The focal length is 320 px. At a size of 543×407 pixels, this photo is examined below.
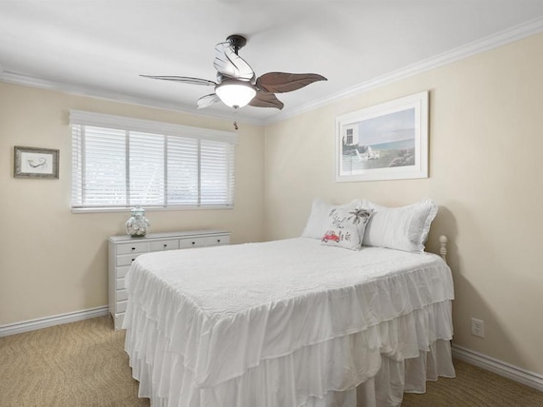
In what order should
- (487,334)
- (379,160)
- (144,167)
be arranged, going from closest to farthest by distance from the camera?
(487,334), (379,160), (144,167)

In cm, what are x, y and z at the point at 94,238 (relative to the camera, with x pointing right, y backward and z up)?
(-197, -352, -39)

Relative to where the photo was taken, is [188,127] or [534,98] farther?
[188,127]

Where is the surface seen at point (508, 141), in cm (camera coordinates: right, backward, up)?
(174, -237, 46)

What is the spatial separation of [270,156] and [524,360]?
11.7ft

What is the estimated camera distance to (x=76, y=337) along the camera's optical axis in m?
3.01

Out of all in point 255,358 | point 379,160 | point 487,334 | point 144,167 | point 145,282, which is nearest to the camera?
point 255,358

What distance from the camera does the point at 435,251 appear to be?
9.22 ft

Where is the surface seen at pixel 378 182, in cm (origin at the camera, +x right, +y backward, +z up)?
(108, -326, 22)

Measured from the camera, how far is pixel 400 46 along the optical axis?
2.55m

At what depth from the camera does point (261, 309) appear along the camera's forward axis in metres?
1.47

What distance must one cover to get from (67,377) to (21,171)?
200cm

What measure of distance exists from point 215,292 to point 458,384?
1.93 metres

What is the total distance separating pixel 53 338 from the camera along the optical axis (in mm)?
2991

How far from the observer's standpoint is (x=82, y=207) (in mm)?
3430

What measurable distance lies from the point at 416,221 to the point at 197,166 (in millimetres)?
2796

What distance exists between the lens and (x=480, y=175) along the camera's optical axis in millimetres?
2517

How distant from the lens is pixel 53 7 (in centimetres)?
199

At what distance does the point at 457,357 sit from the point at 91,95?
172 inches

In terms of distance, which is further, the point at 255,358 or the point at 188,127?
the point at 188,127

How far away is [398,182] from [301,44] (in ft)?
5.06

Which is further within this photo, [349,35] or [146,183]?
[146,183]

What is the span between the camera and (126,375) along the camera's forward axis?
2.37m
